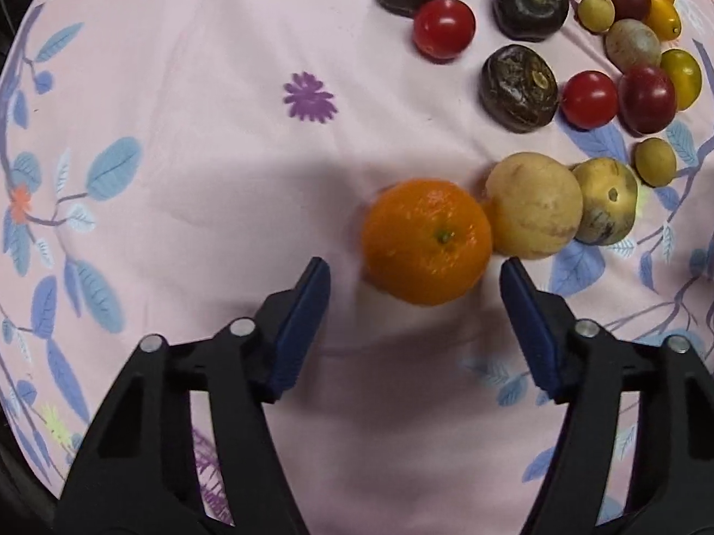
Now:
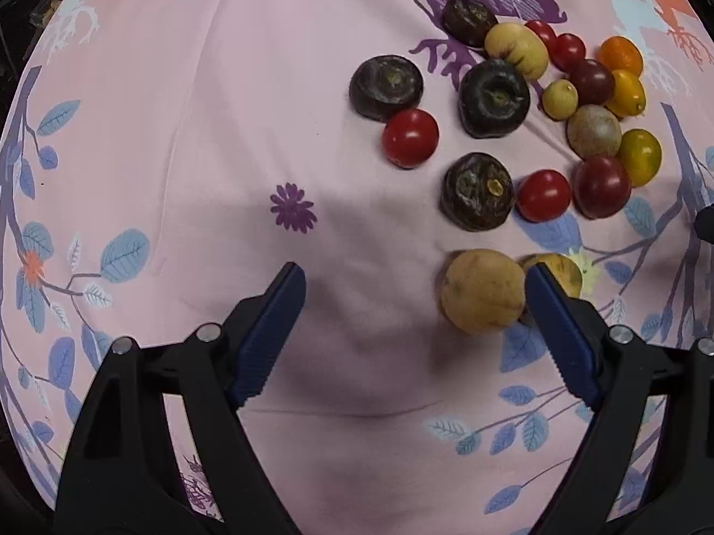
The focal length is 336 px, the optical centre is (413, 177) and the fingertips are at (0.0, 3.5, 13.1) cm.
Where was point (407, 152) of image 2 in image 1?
[440, 39]
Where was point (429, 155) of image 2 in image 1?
[465, 47]
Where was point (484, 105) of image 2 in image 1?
[522, 2]
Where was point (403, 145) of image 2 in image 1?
[436, 31]
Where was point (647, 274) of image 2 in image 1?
[692, 205]
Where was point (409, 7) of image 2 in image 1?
out of view
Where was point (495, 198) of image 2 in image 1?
[541, 91]
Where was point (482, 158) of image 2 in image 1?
[523, 49]
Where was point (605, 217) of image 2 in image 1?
[651, 133]
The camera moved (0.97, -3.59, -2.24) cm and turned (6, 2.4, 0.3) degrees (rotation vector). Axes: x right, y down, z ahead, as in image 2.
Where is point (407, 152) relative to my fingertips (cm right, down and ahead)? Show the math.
Match in image 1: (440, 39)
Lens distortion: too large to triangulate
Estimated depth ≈ 17.4 cm
Right of the camera = (x - centre x) × depth / focal length = (407 - 413) × 17.4 / 336 = -0.3 cm
Down from the camera = (y - centre y) × depth / focal length = (152 - 177) × 17.4 / 336 = -1.3 cm
From the fingertips = (right, down, depth) - fingertips = (-0.3, -1.3, 17.4) - (0.0, 3.5, 13.1) = (-0.3, -4.8, 4.3) cm
Between the fingers? no
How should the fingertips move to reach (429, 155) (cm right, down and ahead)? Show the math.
Match in image 1: (465, 47)
Lens distortion: too large to triangulate
Estimated depth ≈ 18.0 cm
Right of the camera = (x - centre x) × depth / focal length = (429 - 413) × 18.0 / 336 = 0.9 cm
Down from the camera = (y - centre y) × depth / focal length = (155 - 177) × 18.0 / 336 = -1.2 cm
From the fingertips = (right, down, depth) - fingertips = (0.9, -1.2, 18.0) - (0.0, 3.5, 13.1) = (0.9, -4.7, 4.9) cm
Between the fingers? no
